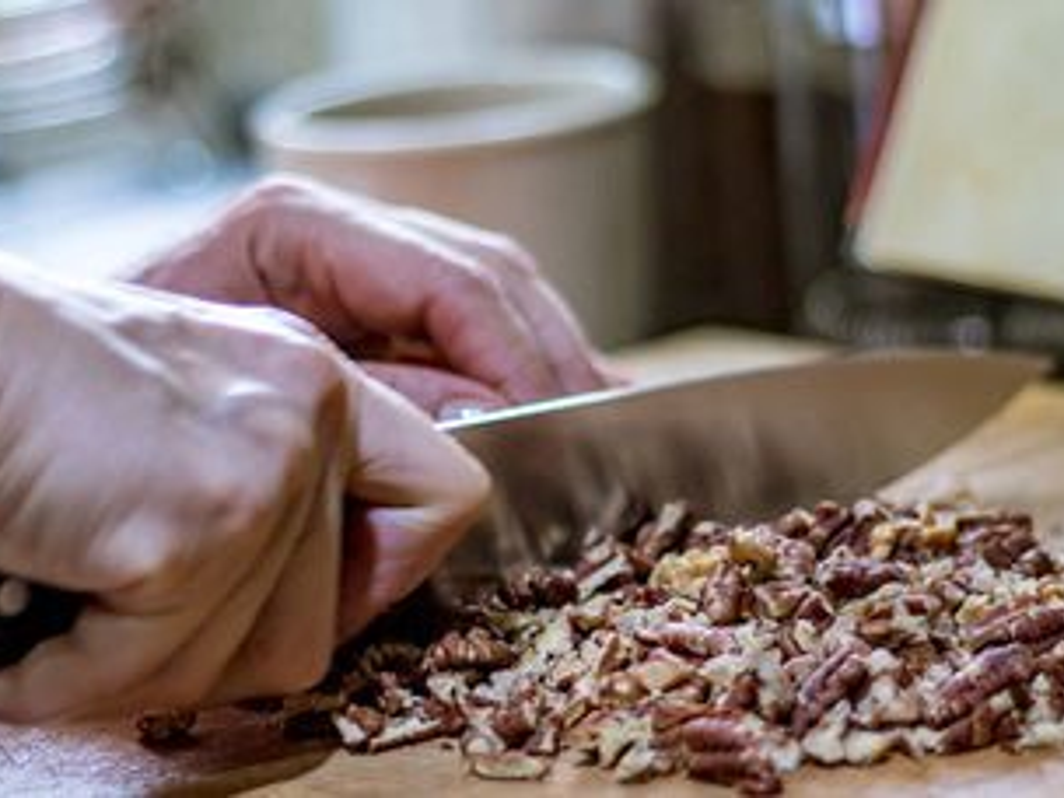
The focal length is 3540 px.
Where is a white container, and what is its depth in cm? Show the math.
Location: (495, 159)
Opposite edges: (281, 89), (649, 211)
Apparent size = sqrt((649 - 281)^2 + (211 - 89)^2) = 388 px
Physical size ≈ 13.2 cm
Depth = focal length * physical size / apparent size = 3540 * 13.2 / 388 = 120.4 cm
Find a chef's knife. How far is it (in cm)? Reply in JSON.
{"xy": [533, 512], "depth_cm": 81.7}
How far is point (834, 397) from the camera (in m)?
0.857
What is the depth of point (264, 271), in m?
0.866
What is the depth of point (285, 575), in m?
0.695
